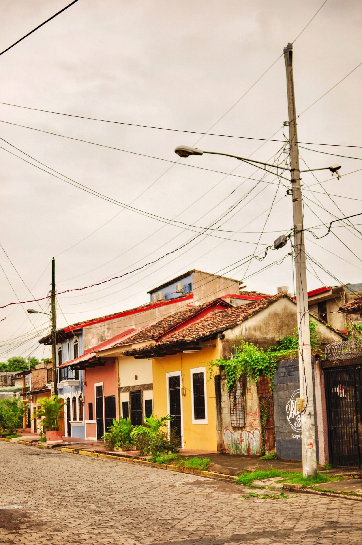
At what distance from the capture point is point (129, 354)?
22.2 m

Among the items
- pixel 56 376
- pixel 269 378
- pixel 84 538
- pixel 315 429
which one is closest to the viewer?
pixel 84 538

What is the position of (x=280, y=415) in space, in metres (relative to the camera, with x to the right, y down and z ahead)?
(2.71, 3.89, 15.37)

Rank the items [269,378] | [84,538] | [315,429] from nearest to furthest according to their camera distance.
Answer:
[84,538], [315,429], [269,378]

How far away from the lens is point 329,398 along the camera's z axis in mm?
13100

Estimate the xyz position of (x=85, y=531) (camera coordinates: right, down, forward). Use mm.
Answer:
(-1304, 3555, 7765)

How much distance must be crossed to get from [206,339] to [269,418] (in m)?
3.96

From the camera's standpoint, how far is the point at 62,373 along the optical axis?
36.1 m

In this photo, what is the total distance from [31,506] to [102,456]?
11.5 m

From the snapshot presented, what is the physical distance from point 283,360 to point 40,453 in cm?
1249

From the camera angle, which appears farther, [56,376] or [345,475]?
[56,376]

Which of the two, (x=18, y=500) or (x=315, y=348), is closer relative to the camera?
(x=18, y=500)

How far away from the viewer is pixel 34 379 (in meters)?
44.4

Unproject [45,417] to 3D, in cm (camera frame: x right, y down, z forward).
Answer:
(-694, 745, 2908)

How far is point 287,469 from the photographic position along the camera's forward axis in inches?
513

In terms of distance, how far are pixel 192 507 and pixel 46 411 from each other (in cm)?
2011

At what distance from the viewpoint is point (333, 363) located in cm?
1294

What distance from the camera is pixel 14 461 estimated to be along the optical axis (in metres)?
19.4

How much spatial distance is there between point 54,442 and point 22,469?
11.9 meters

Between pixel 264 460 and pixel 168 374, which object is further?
pixel 168 374

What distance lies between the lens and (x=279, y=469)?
13.1 m

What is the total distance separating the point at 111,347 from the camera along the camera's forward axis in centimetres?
2559

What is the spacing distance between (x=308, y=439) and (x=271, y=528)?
3800mm
